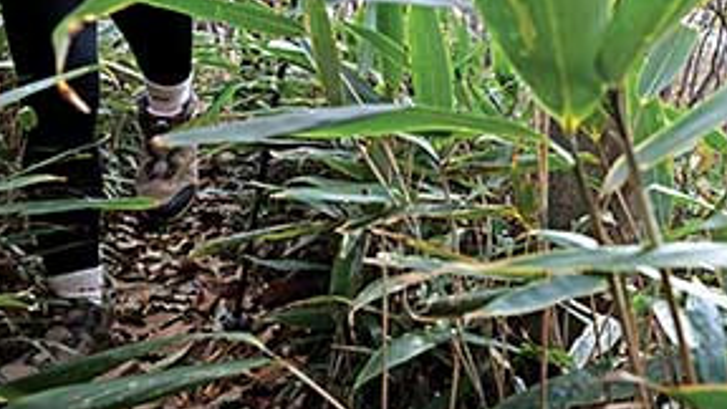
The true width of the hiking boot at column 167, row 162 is 0.10 m.
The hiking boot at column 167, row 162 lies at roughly 1.57 m from the camera.
